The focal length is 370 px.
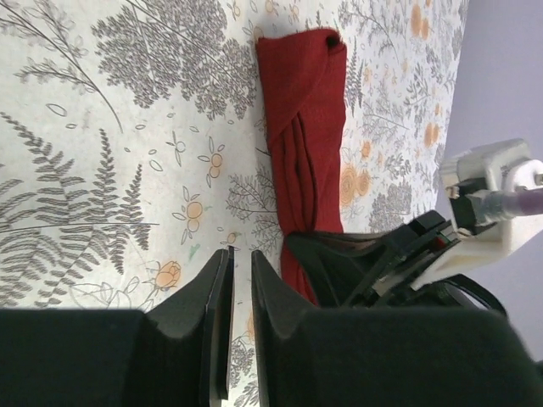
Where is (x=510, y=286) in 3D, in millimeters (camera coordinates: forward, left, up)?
(686, -431, -150)

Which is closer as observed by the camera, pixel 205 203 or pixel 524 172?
pixel 524 172

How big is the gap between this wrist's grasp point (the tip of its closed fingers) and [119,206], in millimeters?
82

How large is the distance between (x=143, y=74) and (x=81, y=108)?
0.133 ft

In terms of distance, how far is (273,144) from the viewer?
0.272 meters

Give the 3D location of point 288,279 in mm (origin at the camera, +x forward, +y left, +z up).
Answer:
(320, -14, -66)

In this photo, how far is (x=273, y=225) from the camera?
0.303m

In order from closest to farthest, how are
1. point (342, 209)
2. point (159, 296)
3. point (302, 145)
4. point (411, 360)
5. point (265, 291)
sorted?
point (411, 360) → point (265, 291) → point (159, 296) → point (302, 145) → point (342, 209)

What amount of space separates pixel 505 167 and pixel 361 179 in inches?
10.43

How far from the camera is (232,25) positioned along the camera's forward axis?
0.778ft

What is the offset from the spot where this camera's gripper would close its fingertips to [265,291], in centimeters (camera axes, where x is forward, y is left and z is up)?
(-5.3, -1.2, -0.3)

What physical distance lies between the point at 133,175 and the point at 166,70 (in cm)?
6.3

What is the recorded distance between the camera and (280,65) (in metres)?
0.258

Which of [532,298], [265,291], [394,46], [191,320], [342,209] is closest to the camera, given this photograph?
[191,320]

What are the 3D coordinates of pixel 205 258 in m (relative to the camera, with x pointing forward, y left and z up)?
(0.246, 0.045, -0.037)

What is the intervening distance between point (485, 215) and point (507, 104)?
0.660m

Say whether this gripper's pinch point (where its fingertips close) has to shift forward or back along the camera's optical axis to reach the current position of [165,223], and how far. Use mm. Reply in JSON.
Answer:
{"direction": "forward", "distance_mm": 67}

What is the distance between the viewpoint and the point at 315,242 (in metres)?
0.276

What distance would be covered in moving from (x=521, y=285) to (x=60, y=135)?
0.767 meters

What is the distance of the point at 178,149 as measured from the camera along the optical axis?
0.708 feet

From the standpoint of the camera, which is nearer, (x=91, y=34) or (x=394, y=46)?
(x=91, y=34)

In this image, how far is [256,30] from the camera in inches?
10.09

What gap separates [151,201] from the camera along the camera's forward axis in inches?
8.11

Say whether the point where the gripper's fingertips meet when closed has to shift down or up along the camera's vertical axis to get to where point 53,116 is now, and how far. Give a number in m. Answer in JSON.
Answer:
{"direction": "up", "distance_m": 0.060}

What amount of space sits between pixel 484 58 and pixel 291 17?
0.597 m

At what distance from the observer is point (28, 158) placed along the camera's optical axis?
0.152 m
